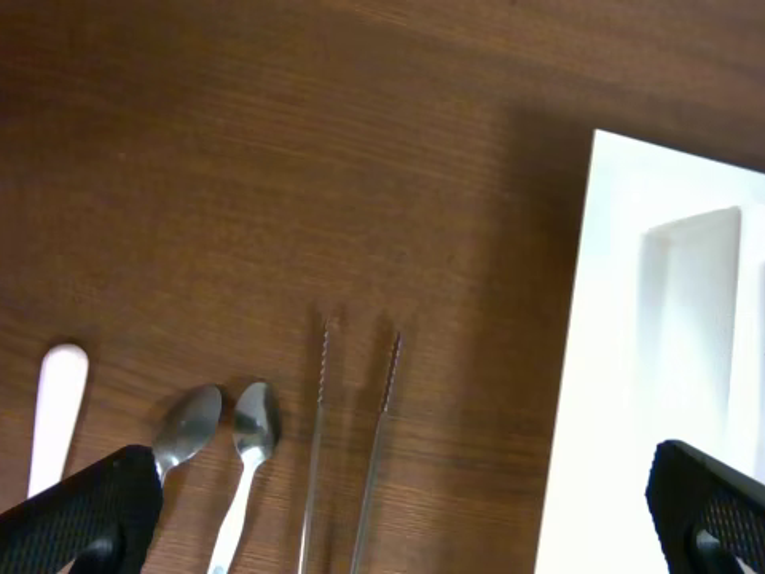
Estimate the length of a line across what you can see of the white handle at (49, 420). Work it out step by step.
Real size: about 1.9 cm
Endpoints: (36, 418), (73, 424)
Apparent size = sqrt((73 - 36)^2 + (424 - 418)^2) = 37 px
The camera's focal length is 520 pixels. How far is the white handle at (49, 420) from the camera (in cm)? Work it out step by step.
Depth = focal length * real size / apparent size = 520 * 1.9 / 37 = 26.7 cm
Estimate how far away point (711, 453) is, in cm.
28.8
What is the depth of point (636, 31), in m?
0.364
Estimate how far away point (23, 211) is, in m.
0.288
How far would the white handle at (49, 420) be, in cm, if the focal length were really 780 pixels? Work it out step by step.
Depth = focal length * real size / apparent size = 780 * 1.9 / 37 = 40.1 cm
